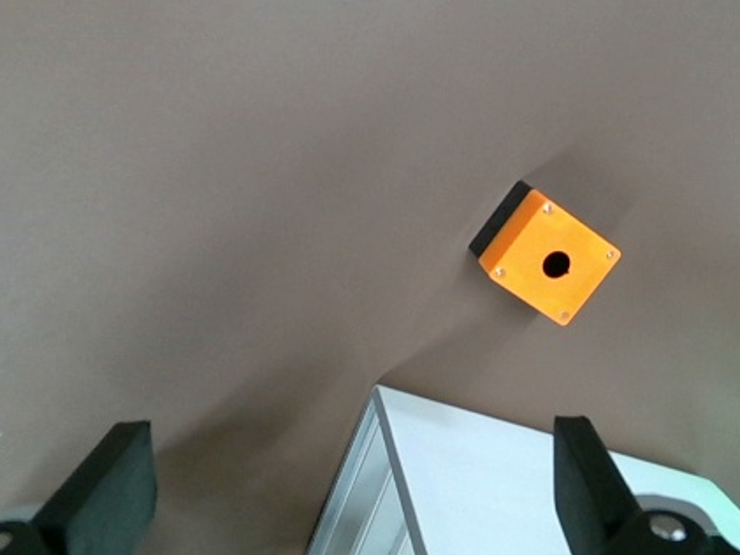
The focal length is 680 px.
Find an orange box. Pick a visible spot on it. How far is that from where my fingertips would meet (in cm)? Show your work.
Where the fingertips would meet: pixel (353, 431), depth ≈ 16.4 cm
Orange box: pixel (536, 250), depth ≈ 49.8 cm
Forward = object depth - fingertip depth = 49.8 - 16.4 = 33.4 cm
Right of the fingertips ≈ 11.2 cm
Down from the fingertips ≈ -1.1 cm
Straight-line distance = √(forward² + right² + down²) = √(33.4² + 11.2² + (-1.1)²) = 35.2 cm
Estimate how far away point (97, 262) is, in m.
0.511
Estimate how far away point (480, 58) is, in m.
0.517
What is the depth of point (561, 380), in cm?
60.3
